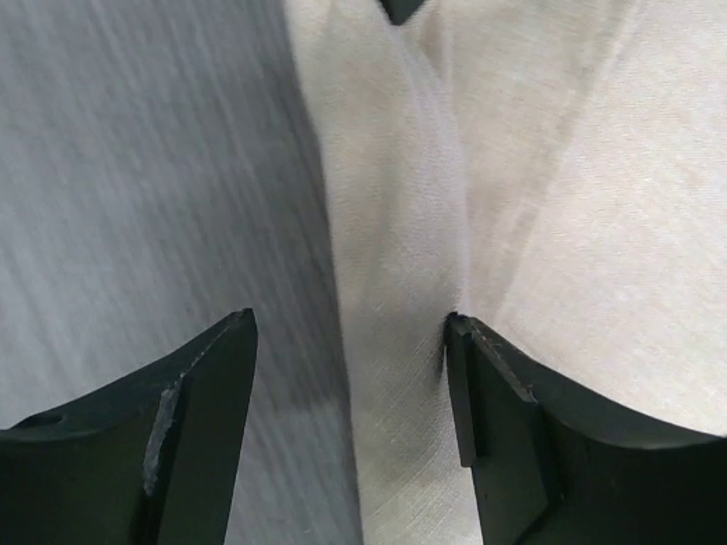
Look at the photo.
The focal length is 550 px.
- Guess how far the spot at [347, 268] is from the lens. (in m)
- ~0.172 metres
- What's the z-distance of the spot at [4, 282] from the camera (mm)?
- ~154 millimetres
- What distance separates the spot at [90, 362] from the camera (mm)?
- ~162 millimetres
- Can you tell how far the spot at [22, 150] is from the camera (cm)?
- ~15.1 centimetres
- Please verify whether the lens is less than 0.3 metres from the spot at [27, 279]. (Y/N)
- Y
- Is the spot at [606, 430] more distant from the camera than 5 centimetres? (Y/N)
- Y
